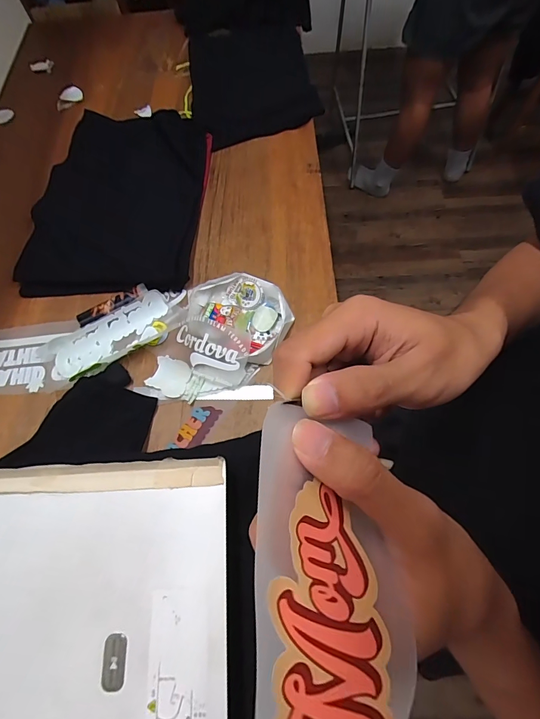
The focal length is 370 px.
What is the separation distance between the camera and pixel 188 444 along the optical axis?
2.130ft

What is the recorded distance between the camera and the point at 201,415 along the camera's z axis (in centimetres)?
67.2

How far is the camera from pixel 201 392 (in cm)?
68.6

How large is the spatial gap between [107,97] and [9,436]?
2.996 ft

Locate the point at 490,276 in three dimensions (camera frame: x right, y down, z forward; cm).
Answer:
(18.8, -7.1, 31.4)

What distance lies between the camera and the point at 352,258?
170.2 centimetres

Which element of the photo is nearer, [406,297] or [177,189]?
[177,189]

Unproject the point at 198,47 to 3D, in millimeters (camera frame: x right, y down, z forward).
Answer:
(-210, -918, 1054)

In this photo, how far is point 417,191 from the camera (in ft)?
6.007

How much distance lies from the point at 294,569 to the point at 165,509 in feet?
1.260

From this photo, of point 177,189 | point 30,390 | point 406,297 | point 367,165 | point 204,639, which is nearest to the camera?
point 204,639

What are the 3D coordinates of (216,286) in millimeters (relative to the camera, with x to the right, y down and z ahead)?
(-106, -148, 738)

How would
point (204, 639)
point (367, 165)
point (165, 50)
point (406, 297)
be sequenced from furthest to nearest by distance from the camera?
point (367, 165)
point (406, 297)
point (165, 50)
point (204, 639)

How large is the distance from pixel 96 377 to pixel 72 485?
0.820 feet

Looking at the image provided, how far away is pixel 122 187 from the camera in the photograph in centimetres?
83.1

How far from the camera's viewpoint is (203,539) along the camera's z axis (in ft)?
1.491

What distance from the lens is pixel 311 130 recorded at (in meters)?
0.923

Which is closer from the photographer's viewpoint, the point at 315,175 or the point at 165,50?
the point at 315,175

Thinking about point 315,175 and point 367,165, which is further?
point 367,165

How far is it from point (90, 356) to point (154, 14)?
1.163m

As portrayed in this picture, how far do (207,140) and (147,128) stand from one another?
143mm

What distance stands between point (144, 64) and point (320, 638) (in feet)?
4.806

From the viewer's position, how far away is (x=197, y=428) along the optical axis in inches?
26.10
